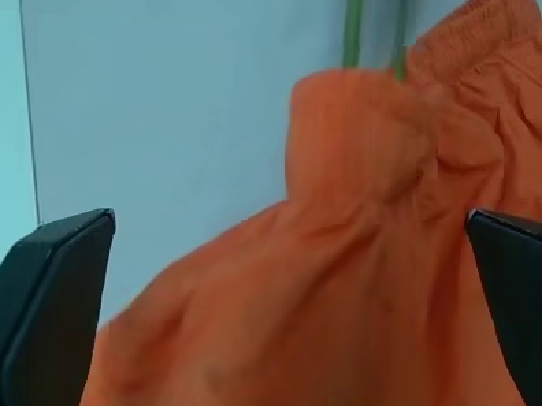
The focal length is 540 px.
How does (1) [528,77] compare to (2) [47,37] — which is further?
(2) [47,37]

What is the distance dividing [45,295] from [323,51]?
273 millimetres

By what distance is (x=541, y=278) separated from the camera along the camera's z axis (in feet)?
0.28

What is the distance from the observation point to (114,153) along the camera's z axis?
344mm

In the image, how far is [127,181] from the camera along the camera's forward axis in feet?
1.08

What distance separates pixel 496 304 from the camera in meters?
0.10

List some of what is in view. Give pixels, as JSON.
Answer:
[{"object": "shorts", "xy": [378, 323]}]

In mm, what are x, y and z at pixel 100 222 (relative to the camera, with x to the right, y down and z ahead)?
(-31, 3, 94)

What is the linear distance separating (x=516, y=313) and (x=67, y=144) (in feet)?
1.09

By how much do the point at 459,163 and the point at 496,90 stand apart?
0.05 metres

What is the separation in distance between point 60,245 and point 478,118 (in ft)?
0.70

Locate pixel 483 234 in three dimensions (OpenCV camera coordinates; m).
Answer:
(0.039, 0.006, 0.103)

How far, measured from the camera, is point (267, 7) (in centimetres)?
34.8

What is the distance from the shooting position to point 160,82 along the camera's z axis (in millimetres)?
356

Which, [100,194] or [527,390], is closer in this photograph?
[527,390]

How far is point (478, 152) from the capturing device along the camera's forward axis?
23.9cm

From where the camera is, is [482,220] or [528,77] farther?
[528,77]

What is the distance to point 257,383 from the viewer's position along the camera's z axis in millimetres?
157
